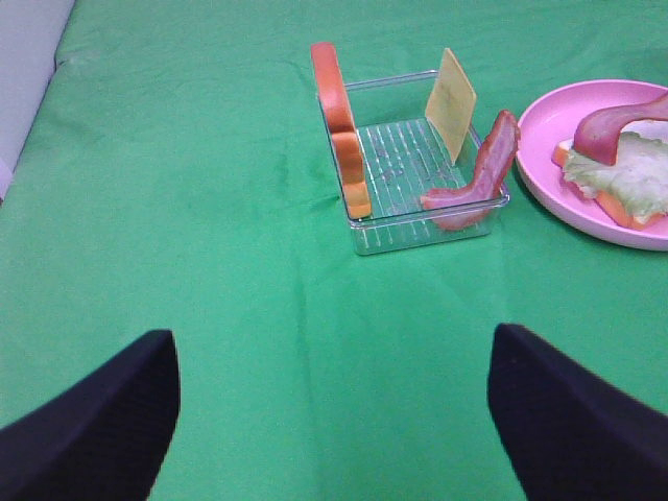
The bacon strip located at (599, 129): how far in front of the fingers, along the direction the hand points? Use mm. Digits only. 339
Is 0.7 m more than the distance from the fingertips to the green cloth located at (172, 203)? Yes
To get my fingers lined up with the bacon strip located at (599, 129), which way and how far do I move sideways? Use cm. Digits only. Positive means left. -23.3
